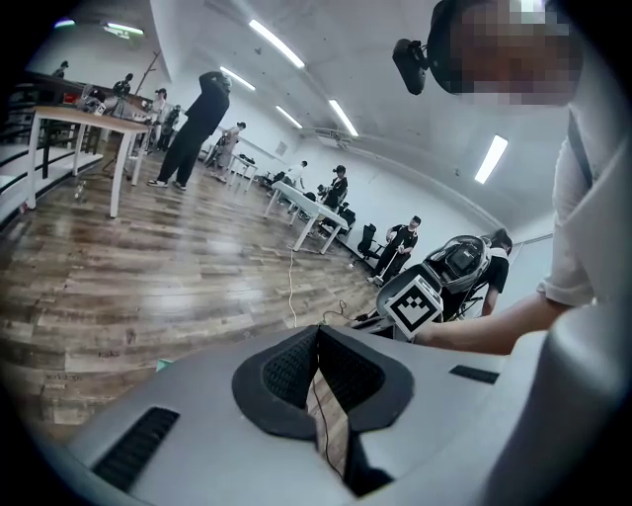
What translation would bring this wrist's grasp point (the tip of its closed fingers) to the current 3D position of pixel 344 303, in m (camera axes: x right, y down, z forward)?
(0.312, 0.563, 1.633)

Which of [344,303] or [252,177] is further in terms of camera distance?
[252,177]

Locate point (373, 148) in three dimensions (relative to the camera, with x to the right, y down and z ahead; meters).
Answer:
(1.849, -3.451, 4.190)

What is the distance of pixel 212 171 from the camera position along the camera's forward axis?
3.691m

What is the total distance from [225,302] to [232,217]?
1.550 meters

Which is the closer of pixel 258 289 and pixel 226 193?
pixel 258 289

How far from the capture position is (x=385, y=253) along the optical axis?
122.36 inches

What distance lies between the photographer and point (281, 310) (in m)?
1.117

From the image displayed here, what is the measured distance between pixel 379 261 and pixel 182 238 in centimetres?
338.9

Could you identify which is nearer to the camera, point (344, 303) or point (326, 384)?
point (326, 384)

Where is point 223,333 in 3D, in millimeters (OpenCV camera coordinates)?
(-524, 450, 696)

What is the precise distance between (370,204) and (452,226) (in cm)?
241.6

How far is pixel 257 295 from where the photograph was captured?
3.611 ft

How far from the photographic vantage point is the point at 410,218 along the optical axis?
12.106 ft

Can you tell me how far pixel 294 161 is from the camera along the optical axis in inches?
262.41

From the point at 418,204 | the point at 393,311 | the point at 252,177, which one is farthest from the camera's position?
the point at 252,177

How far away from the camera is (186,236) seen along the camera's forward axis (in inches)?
43.36

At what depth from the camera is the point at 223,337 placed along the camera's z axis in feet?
2.218

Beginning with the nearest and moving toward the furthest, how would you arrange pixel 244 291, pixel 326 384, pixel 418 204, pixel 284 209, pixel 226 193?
1. pixel 326 384
2. pixel 244 291
3. pixel 226 193
4. pixel 418 204
5. pixel 284 209

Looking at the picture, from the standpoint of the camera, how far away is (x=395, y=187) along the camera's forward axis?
157.83 inches

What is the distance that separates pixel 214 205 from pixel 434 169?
204.19 inches

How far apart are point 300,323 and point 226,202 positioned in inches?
98.08

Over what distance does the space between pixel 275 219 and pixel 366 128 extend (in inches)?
168.05

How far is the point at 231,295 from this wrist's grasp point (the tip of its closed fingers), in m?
1.068

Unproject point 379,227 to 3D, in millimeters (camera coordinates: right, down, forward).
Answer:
(1818, -743, 4176)

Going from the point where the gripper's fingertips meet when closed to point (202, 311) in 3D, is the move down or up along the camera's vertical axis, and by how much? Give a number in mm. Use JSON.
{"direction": "down", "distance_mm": 291}

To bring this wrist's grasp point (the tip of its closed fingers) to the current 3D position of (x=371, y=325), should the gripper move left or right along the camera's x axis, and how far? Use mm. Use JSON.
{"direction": "right", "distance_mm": 92}
